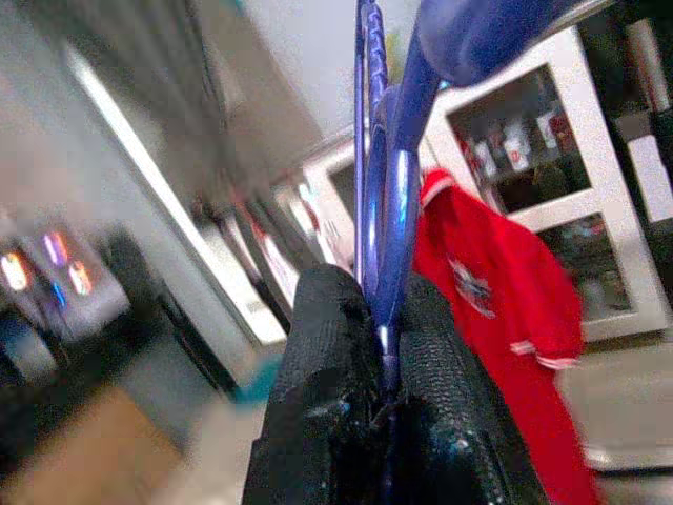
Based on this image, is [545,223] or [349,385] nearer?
[349,385]

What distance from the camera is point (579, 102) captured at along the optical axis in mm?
851

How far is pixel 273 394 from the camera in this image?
2.51 inches

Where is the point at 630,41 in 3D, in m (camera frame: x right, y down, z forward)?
(0.336, -0.233, 0.481)

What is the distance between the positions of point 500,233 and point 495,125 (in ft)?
1.756

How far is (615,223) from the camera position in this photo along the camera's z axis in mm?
907

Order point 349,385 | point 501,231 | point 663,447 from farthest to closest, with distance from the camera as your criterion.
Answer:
point 663,447
point 501,231
point 349,385

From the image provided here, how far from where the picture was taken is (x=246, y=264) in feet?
2.602

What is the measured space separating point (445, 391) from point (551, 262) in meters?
0.508

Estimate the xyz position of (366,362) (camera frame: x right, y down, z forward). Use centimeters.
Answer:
(0.5, 1.8, 6.5)

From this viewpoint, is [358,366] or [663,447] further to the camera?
[663,447]

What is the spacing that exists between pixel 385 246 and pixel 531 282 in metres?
0.483

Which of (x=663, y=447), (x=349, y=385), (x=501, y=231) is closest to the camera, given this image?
(x=349, y=385)

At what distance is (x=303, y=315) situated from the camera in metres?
0.074

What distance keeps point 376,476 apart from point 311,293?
32 millimetres

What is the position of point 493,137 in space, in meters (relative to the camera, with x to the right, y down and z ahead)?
(0.357, -0.247, 0.953)

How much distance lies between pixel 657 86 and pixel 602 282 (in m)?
0.610

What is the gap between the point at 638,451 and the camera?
87.0 cm

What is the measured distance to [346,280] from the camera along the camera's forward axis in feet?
0.268

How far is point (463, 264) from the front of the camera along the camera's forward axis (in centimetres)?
57.5

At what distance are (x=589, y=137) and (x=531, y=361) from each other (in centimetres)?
55.1

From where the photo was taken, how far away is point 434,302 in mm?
76

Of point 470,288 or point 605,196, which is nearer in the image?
point 470,288
